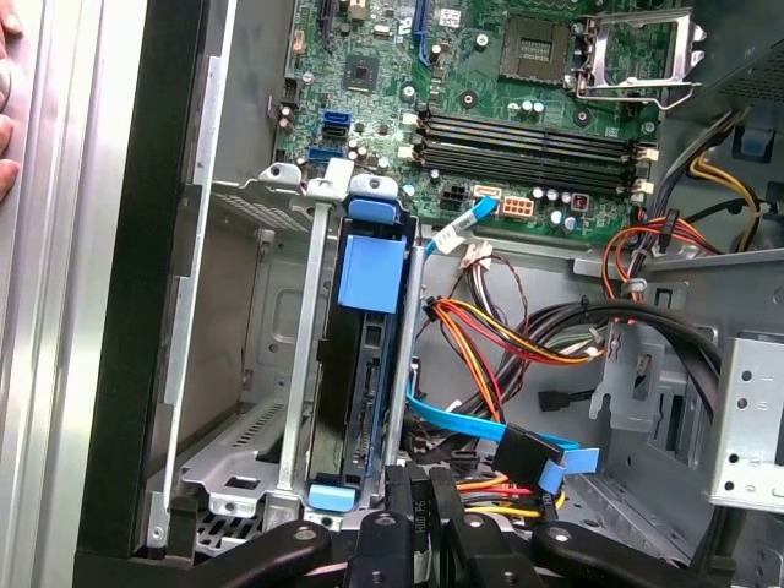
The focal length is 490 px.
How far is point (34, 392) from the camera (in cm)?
33.7
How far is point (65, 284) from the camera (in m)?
0.336
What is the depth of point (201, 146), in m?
0.166
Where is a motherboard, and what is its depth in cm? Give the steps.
Location: (447, 97)
Endpoints: (278, 122), (657, 122)
Span in the image = 657 - 278 = 379 px
True span ~ 24.5 cm
Depth = focal length * true span / span in the image = 490 * 24.5 / 379 = 31.7 cm
